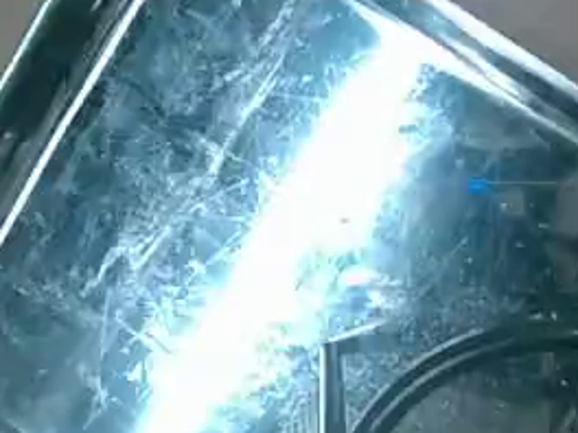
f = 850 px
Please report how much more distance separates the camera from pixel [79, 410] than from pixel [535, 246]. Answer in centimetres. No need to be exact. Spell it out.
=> four centimetres
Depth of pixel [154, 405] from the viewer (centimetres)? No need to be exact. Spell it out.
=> twenty-eight centimetres
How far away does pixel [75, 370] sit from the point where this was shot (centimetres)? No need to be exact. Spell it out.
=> twenty-nine centimetres
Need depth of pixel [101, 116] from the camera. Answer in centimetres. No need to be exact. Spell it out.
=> twenty-eight centimetres
